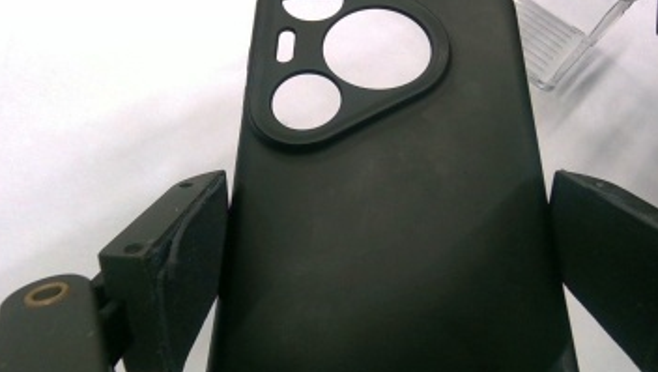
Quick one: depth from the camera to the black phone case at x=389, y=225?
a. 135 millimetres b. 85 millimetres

b

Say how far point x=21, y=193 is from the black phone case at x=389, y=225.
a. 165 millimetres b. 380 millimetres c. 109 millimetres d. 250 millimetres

a

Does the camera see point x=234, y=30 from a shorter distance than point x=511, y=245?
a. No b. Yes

a

